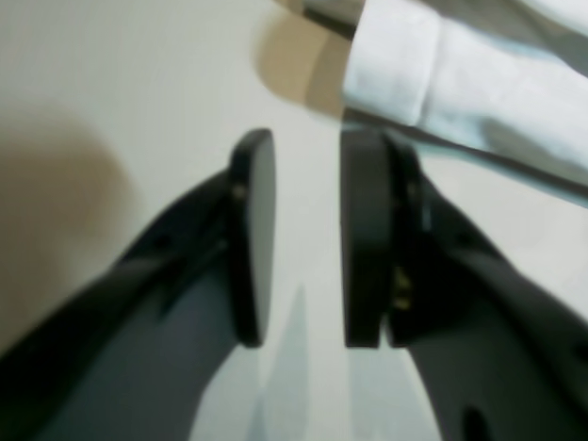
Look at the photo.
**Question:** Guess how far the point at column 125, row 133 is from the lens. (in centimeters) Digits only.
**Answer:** 19.2

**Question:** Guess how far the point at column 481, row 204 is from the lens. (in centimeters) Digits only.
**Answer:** 17.6

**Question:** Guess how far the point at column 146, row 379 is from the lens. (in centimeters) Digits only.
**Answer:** 7.2

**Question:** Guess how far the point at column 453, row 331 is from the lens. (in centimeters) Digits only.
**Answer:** 8.0

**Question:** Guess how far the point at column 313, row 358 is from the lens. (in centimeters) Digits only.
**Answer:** 16.8

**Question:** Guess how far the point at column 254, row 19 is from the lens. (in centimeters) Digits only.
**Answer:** 20.0

